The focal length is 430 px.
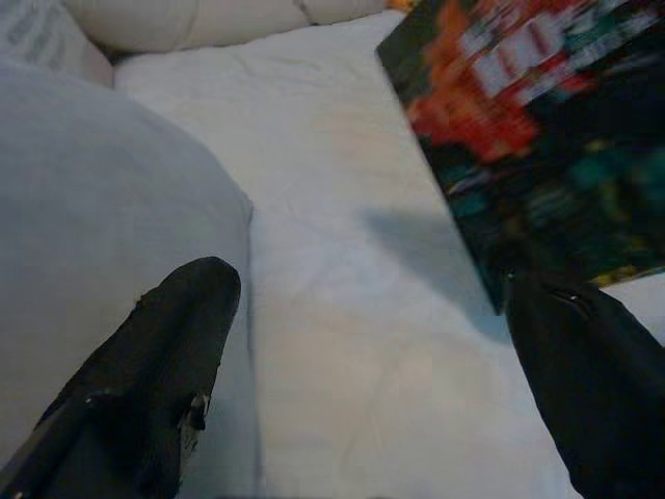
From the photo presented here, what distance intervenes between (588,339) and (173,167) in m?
0.25

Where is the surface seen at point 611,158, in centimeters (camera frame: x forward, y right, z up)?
(21.2, 13.8, 4.6)

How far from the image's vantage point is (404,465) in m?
0.24

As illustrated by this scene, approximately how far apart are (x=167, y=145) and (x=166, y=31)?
2.429 ft

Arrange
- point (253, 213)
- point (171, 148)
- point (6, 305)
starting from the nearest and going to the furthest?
point (6, 305)
point (171, 148)
point (253, 213)

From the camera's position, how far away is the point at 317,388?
10.83 inches

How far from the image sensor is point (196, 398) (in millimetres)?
79

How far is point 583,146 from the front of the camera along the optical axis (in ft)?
0.72

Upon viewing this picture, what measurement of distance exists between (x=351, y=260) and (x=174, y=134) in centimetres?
17.2

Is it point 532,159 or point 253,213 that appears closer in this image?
point 532,159

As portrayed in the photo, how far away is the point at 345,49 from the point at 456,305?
68.0 cm

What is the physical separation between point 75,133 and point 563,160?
0.26 m

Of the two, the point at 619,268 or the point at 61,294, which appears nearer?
the point at 61,294

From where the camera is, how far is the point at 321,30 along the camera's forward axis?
3.084 ft

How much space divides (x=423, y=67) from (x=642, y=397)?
0.836 feet

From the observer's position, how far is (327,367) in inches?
11.28

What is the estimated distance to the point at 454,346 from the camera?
0.969 ft

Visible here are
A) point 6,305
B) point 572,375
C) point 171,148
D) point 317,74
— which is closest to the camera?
point 572,375

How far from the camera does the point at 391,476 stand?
0.766 ft

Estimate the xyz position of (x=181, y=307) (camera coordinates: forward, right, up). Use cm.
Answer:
(7.6, -2.8, -1.0)

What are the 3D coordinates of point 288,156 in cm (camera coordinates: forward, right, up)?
(52.1, -6.0, 11.6)

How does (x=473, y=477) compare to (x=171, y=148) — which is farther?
(x=171, y=148)

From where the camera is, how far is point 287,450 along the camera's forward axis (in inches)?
9.69
